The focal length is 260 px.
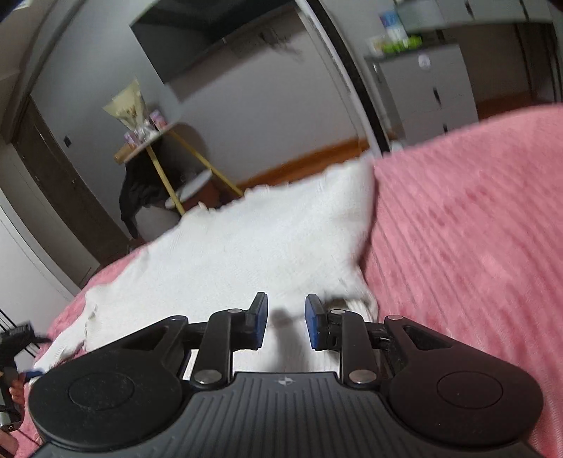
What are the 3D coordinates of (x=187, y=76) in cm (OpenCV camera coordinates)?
(-63.0, -102.7, 135.3)

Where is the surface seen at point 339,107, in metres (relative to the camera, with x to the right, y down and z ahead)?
(0.320, -0.779, 1.399)

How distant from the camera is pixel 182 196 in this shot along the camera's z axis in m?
1.532

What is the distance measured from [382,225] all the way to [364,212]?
18 millimetres

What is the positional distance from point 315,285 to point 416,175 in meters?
0.150

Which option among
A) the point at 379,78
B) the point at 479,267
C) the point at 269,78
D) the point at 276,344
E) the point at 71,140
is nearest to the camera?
the point at 479,267

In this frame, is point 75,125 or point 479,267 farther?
point 75,125

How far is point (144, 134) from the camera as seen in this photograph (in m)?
1.301

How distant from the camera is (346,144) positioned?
4.997 feet

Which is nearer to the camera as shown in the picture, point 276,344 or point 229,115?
point 276,344

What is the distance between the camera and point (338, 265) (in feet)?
0.562

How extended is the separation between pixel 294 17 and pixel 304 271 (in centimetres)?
151.9

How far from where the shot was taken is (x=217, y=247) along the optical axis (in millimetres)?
292

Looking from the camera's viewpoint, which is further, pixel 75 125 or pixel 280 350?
pixel 75 125

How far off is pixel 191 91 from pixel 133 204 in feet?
2.776

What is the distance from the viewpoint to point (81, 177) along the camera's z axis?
76.98 inches

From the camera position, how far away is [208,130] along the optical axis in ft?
5.223

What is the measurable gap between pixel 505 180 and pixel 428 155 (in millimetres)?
98

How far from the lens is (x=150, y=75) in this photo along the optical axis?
133.8 cm

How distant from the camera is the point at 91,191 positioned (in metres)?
2.054

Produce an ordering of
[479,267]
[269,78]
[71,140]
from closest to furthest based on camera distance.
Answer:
[479,267], [269,78], [71,140]

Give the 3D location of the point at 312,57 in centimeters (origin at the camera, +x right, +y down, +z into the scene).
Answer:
(15.3, -102.4, 122.2)

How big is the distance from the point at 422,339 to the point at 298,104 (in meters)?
1.592
